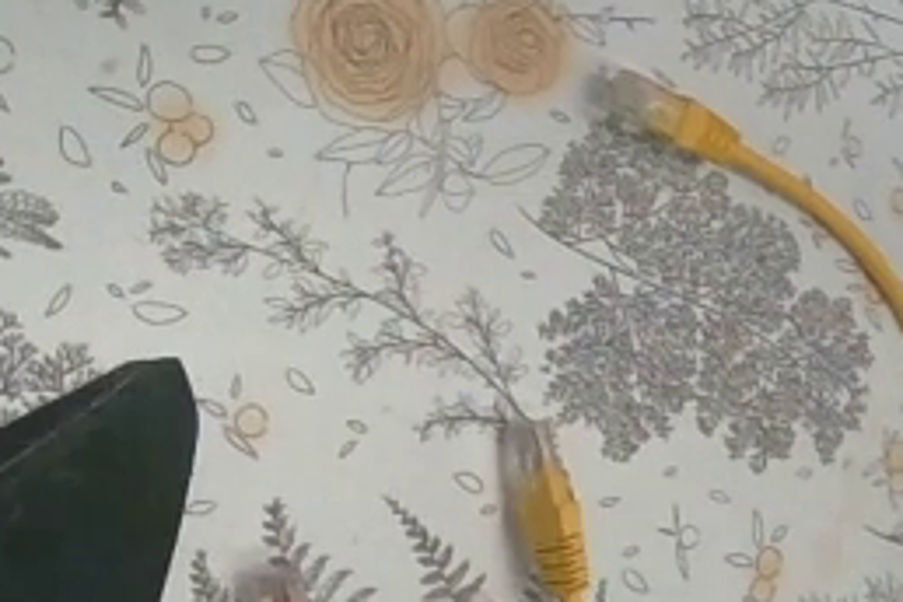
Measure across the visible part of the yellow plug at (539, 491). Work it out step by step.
True size ≈ 4.5 cm
Edge pixels: (511, 420), (580, 593)
Size in pixels = √((580 − 511)² + (593 − 420)²) = 186 px
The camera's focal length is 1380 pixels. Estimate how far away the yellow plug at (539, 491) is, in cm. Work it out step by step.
Distance = focal length × true size ÷ size in pixels = 1380 × 4.5 ÷ 186 = 33.4 cm
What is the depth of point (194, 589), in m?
0.295
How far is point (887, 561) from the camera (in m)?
0.422
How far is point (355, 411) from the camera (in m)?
0.319
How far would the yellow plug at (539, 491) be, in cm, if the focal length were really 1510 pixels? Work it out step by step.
Distance = focal length × true size ÷ size in pixels = 1510 × 4.5 ÷ 186 = 36.5 cm
